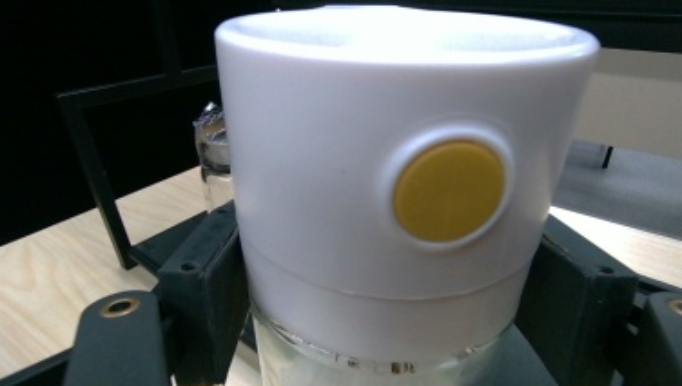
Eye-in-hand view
[INFO] less depth (the spot at (329, 225) vs the spot at (4, 365)): The spot at (329, 225)
[INFO] closer to camera (the spot at (95, 214) vs the spot at (539, 145)): The spot at (539, 145)
[INFO] which farther the spot at (581, 220) or the jar at (381, 207): The spot at (581, 220)
